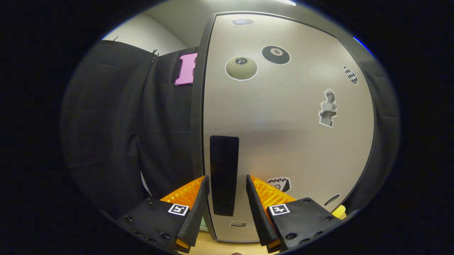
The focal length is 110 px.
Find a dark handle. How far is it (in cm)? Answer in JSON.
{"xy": [223, 175], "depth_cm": 13.5}
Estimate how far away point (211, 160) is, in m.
0.137
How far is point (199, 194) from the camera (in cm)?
8.9
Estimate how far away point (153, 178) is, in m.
0.318
